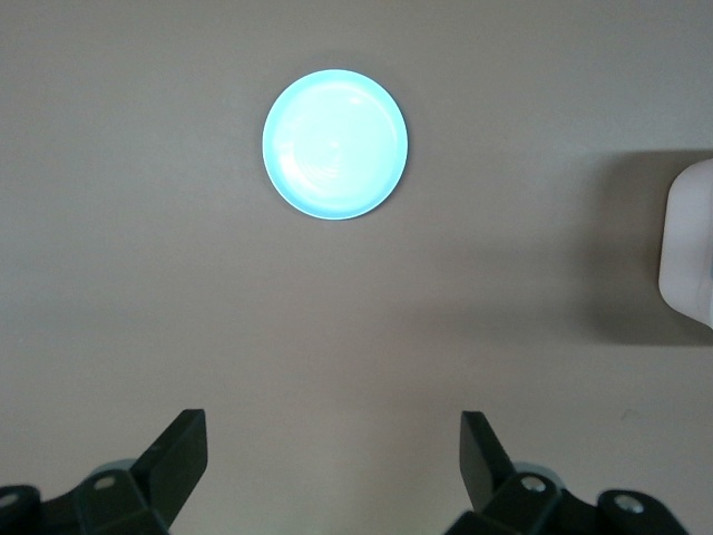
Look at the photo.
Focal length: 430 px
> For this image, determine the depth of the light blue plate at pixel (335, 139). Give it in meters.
0.554 meters
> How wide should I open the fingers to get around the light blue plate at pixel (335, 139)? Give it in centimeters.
18.3 centimeters
